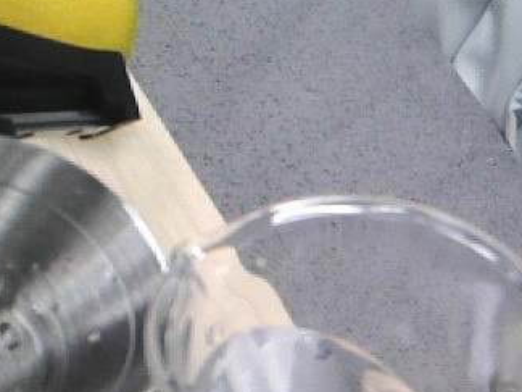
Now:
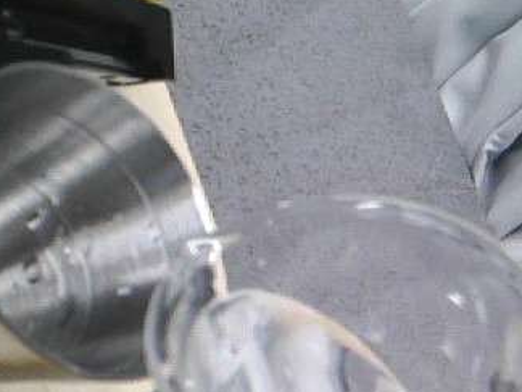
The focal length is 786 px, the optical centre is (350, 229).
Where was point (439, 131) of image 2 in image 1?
[461, 103]
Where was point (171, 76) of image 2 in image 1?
[137, 116]
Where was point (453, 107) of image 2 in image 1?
[470, 76]
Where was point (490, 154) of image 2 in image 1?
[518, 113]
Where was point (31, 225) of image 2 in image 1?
out of view
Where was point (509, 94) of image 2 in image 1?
out of view
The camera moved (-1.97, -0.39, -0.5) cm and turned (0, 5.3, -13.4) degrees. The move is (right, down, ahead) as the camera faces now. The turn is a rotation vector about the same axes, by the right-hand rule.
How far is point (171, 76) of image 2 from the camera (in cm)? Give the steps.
Match in image 1: (137, 116)
Lens distortion: small
Corrected for the turn = (137, 116) rotated by (0, -5.3, 13.4) degrees = (91, 57)
Parallax in x = 91 - 171 = -80 px
Pixels from centre = 91 - 350 = -259 px
Depth = (focal length * move right - pixels from centre * move ahead) / parallax = (786 * (-1.97) - (-259) * (-0.5)) / (-80) = (-1548.42 - 129.5) / (-80) = -1677.92 / (-80) = 21.0 cm
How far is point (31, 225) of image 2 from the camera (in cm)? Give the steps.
Match in image 1: out of view, so can't triangulate
Depth by eye ≈ 12.9 cm
